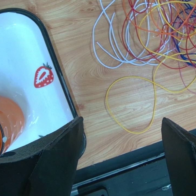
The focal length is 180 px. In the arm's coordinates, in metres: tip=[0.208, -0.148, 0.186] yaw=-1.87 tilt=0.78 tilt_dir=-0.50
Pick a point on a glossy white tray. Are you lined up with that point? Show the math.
Glossy white tray: at (8, 61)
Going straight down, the gripper lands at: (103, 98)
Gap right in the image ≈ -0.153 m
Gap up in the image ≈ 0.062 m
Image right, in the arm's axes = (cos(yaw), sin(yaw)) = (cos(-1.87), sin(-1.87)) = (-0.295, -0.956)
Image up, in the arm's axes = (-sin(yaw), cos(yaw)) = (0.956, -0.295)
Move = gap right × image right + gap up × image up = -0.153 × (-0.295, -0.956) + 0.062 × (0.956, -0.295) = (0.104, 0.128) m
Target = tip + move = (0.208, -0.148) + (0.104, 0.128) = (0.312, -0.020) m
Length of the move = √(0.104² + 0.128²) = 0.165 m
Lined up (within 0.02 m)? 0.165 ≥ 0.02, so no
